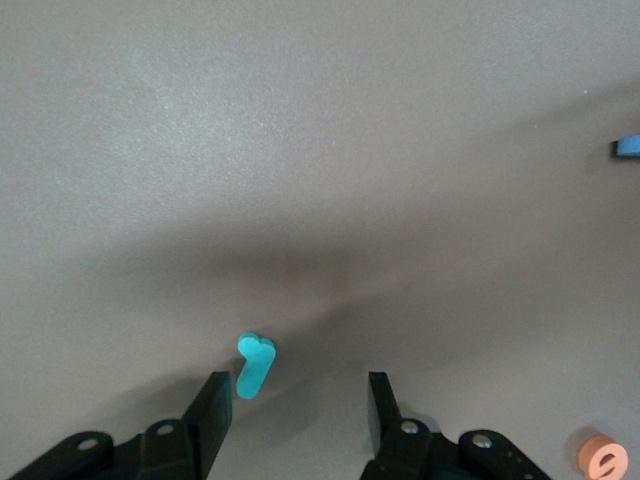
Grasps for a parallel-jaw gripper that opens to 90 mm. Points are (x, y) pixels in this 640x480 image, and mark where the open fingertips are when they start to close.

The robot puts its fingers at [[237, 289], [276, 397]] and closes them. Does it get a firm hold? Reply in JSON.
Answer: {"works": false, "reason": "slips"}

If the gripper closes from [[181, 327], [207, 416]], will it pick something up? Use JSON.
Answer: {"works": false, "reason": "misses"}

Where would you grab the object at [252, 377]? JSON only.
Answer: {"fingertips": [[207, 347], [288, 378]]}

